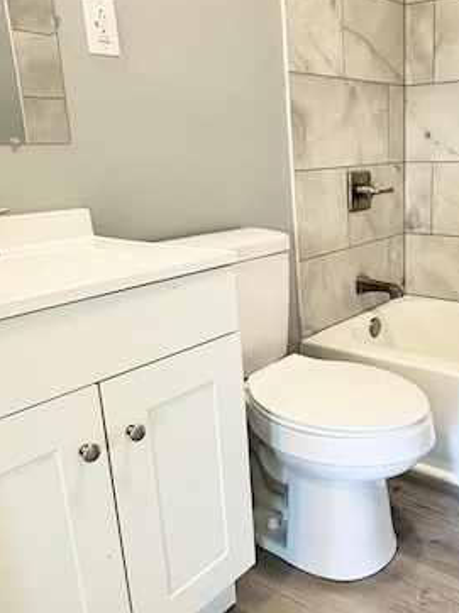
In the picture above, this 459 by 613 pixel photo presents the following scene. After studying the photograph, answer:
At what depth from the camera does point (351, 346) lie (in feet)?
6.42

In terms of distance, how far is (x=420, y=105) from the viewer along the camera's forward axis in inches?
90.3

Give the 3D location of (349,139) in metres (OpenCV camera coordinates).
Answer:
(0.46, -0.62, 2.13)

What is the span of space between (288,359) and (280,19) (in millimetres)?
1063

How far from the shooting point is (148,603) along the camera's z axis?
1.18 meters

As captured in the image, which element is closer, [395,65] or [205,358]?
[205,358]

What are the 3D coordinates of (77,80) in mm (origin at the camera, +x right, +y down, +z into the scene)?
(-327, -519, 1453)

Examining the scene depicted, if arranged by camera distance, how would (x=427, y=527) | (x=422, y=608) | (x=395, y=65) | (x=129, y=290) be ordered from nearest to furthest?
1. (x=129, y=290)
2. (x=422, y=608)
3. (x=427, y=527)
4. (x=395, y=65)

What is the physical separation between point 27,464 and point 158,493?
0.28m

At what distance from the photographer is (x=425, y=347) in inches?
91.5

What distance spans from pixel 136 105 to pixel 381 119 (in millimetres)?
1107

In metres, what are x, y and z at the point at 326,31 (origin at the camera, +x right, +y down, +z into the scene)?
(0.34, -0.94, 1.98)

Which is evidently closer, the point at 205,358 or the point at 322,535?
the point at 205,358

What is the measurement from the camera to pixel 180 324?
1144 millimetres

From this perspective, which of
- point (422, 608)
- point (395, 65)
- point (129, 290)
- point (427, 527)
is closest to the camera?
point (129, 290)

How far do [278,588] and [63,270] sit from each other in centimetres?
96

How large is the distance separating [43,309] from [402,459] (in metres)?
0.84

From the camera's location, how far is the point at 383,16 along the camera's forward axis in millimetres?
2187

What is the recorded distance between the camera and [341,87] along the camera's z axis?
2.07 metres

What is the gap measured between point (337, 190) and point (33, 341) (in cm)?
143

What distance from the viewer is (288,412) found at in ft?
4.68

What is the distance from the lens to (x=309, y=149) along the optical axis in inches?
78.1

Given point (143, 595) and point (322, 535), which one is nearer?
point (143, 595)
